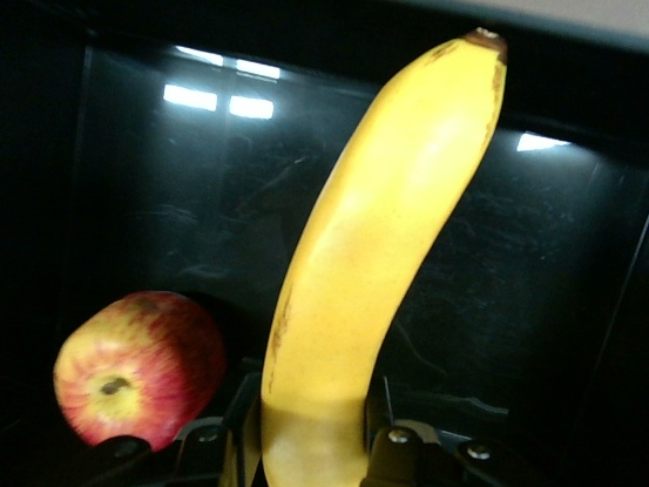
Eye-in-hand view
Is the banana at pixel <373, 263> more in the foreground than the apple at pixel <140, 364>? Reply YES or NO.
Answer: YES.
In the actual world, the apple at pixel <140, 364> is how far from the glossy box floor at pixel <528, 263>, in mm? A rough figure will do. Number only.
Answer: 191
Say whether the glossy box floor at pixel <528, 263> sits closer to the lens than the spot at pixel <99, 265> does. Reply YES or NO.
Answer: YES.
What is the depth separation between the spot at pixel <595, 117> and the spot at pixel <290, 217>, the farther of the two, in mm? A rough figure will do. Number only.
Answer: 52
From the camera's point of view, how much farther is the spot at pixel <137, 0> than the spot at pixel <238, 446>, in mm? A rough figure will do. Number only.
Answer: 63
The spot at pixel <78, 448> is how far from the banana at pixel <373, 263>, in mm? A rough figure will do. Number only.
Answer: 237
